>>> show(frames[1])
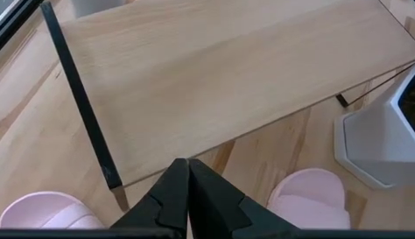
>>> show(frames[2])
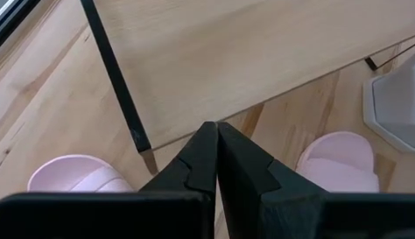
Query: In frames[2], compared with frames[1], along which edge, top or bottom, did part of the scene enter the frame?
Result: bottom
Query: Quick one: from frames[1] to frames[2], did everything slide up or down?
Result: up
